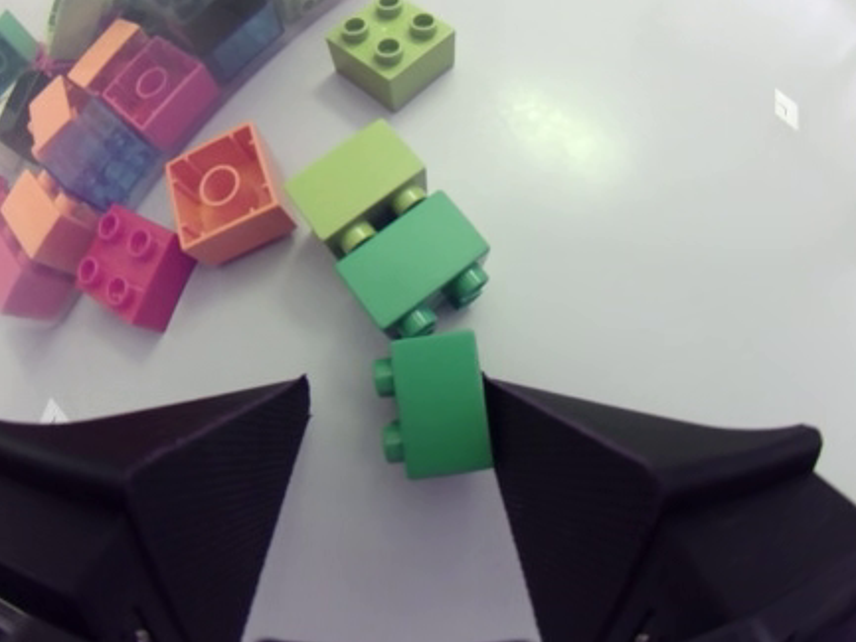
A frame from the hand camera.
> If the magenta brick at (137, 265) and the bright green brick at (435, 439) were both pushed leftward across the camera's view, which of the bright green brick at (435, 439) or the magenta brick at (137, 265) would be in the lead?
the magenta brick
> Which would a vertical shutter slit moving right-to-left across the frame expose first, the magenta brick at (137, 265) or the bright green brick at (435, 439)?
the bright green brick
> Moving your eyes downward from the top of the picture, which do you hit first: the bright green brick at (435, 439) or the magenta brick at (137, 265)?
the magenta brick
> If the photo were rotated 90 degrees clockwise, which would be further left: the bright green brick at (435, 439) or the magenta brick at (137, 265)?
the bright green brick
